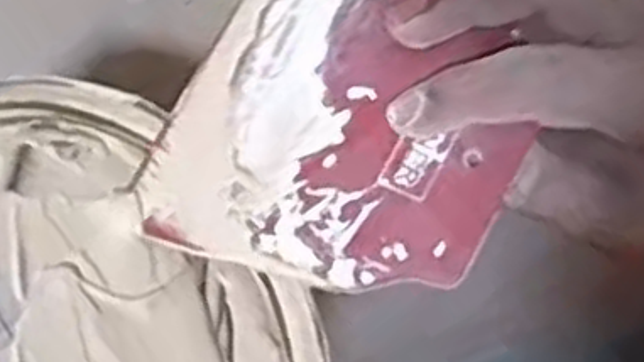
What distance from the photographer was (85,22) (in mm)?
490

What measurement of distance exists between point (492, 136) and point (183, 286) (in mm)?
106

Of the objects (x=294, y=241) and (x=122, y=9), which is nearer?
(x=294, y=241)

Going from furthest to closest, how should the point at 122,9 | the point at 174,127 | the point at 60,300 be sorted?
1. the point at 122,9
2. the point at 174,127
3. the point at 60,300

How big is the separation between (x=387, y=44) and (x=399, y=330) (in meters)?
1.211

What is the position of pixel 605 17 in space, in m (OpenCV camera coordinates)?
(0.081, -0.047, 0.301)

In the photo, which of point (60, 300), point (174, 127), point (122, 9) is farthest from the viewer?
point (122, 9)

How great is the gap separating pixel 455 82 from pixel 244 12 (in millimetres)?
78

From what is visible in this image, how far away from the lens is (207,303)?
0.339 meters

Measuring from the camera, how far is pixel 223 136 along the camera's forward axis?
329 mm

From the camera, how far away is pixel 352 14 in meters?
0.329

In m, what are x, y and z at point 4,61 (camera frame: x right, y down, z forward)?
(-0.140, -0.052, 0.489)

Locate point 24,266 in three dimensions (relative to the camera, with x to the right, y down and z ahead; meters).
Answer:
(-0.081, 0.024, 0.302)

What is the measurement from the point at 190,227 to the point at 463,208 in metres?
0.082

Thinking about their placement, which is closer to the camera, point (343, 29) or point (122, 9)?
point (343, 29)

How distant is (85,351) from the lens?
0.303 m

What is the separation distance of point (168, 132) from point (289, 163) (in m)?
0.042

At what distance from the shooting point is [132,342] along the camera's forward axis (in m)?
0.314

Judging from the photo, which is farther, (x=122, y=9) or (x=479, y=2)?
(x=122, y=9)

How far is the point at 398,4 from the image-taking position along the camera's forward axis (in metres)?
0.322

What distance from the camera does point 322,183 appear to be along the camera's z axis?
315mm

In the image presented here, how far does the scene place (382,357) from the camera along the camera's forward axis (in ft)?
4.966

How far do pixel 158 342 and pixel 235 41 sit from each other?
0.095 meters
